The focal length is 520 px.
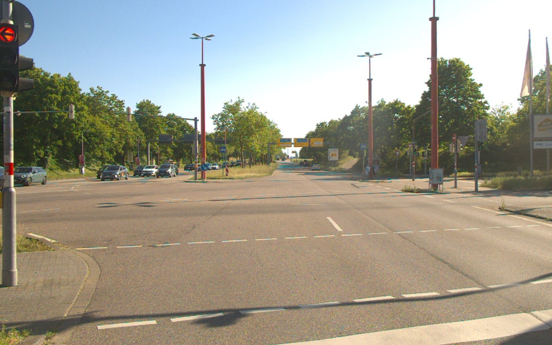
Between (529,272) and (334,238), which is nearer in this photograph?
(529,272)

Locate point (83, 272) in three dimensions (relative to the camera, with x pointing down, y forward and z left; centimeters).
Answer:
(139, 760, 280)

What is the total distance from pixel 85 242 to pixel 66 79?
198 feet

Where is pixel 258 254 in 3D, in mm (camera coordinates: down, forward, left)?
(1376, 9209, 303)

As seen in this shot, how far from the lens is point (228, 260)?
8.62m

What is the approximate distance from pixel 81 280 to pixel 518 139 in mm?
72991

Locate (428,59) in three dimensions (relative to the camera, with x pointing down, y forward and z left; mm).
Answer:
(-6632, 31734, -9402)

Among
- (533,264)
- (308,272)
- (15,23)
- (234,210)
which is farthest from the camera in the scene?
(234,210)

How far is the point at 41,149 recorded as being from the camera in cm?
6428

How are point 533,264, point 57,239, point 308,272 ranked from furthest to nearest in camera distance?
point 57,239 → point 533,264 → point 308,272

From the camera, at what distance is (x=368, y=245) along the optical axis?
33.4 ft

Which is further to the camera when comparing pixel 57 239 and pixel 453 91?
pixel 453 91

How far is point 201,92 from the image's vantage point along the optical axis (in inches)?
1881

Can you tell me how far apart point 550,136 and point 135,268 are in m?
33.8

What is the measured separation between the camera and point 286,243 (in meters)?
10.5

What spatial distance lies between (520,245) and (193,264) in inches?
255

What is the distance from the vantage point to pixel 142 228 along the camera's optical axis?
1255 cm

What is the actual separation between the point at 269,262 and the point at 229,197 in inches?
612

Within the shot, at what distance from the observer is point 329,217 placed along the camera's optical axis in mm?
15204

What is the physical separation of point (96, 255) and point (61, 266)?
3.28ft

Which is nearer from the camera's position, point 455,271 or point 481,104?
point 455,271

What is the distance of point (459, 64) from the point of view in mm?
65862

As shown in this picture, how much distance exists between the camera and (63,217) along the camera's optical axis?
15038 millimetres
